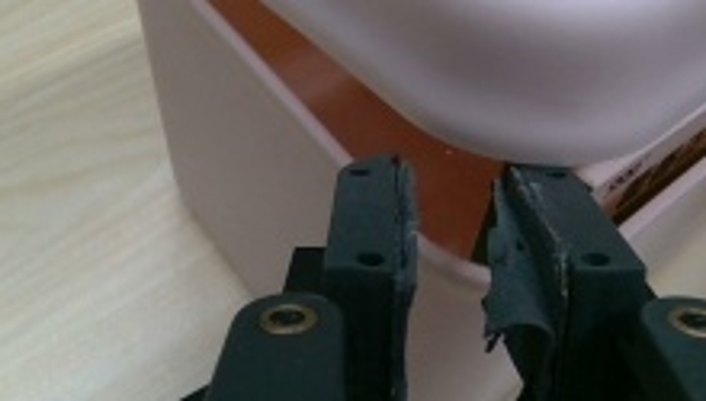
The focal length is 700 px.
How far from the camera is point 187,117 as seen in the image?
8.37 inches

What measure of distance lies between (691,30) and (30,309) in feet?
0.744

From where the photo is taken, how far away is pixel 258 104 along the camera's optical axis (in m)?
0.161

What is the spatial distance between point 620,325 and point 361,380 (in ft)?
0.096

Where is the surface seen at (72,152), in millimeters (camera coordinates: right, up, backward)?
(-112, 20, -285)

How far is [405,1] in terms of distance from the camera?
0.313 ft

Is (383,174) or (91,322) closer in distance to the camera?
(383,174)

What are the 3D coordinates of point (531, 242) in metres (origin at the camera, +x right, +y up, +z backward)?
(0.023, -0.005, -0.088)

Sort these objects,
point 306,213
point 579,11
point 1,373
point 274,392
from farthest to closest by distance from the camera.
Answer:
point 1,373 > point 306,213 > point 579,11 > point 274,392

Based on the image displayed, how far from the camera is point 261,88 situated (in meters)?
0.151

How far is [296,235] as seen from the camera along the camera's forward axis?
0.605ft

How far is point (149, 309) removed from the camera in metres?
0.249

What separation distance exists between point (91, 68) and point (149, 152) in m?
0.055

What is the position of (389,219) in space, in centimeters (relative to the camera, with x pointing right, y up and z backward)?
(0.5, -0.2, -8.7)

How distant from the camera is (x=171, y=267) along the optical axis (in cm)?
25.9

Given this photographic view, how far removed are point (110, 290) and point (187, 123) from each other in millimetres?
75

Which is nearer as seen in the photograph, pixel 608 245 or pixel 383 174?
pixel 608 245

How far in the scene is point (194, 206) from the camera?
26.1 cm

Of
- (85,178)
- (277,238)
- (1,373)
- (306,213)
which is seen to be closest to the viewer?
(306,213)

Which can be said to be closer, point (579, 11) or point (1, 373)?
point (579, 11)

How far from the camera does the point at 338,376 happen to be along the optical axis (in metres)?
0.064

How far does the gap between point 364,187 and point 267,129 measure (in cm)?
7.4

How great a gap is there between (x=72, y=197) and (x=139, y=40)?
0.295 ft
